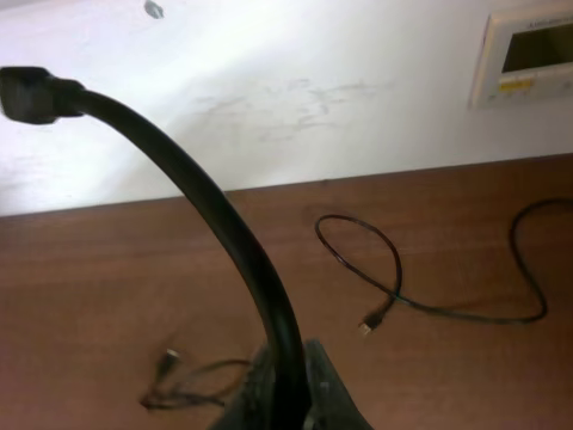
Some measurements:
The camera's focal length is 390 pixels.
Q1. Which of the spot at (75, 241) or the spot at (244, 160) is the shorter distance from the camera?
A1. the spot at (244, 160)

Q2. Of the two, the spot at (504, 411) and the spot at (57, 270), which is closest to the camera?
A2. the spot at (504, 411)

Q3. What is the depth value of the spot at (227, 141)?
A3. 57.9 centimetres

Q4. Along the viewing direction, how far away is the spot at (432, 176)?
A4. 61.7 centimetres

